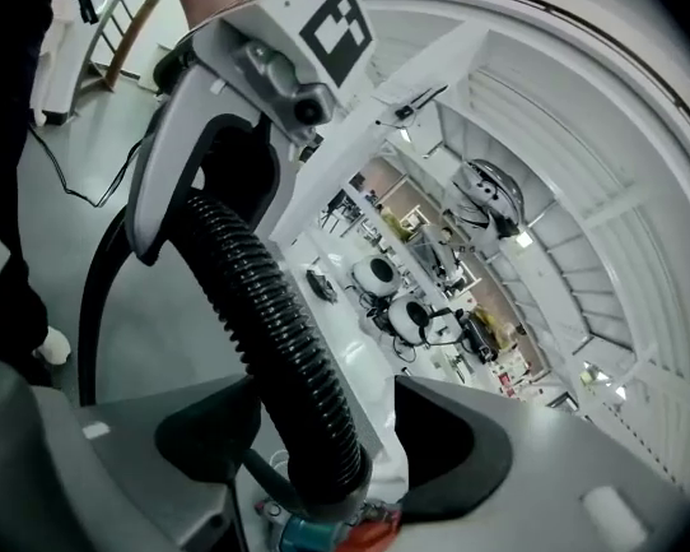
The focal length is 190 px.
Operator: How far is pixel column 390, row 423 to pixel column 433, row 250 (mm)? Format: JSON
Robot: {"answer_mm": 1383}
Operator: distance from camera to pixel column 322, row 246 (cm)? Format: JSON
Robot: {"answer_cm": 137.1}
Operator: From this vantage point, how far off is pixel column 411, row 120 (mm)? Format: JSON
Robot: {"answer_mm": 1052}
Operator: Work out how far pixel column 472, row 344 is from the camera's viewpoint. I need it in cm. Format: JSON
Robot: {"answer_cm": 81.9}
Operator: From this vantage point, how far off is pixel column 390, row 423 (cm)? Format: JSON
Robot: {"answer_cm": 133.7}
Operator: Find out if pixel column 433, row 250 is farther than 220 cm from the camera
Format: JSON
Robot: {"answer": false}
